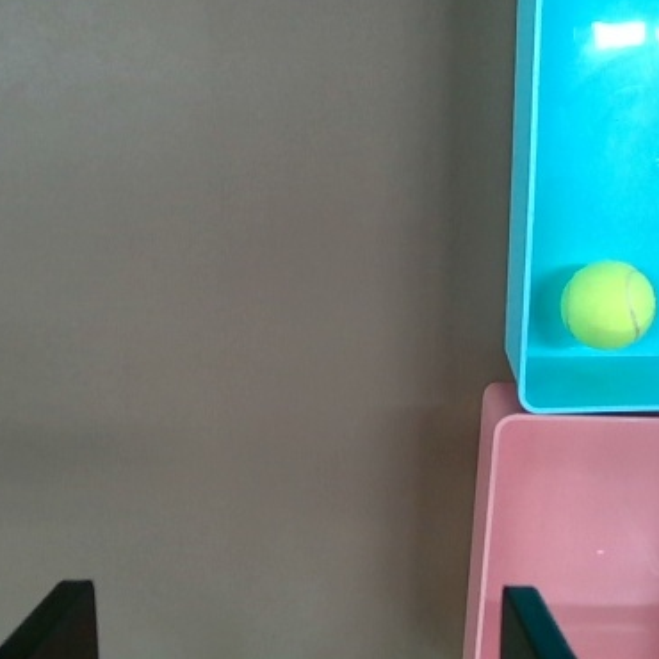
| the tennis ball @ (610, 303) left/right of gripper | right |
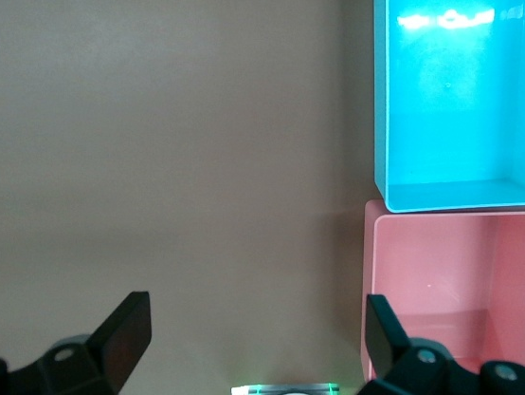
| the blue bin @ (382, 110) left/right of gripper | right |
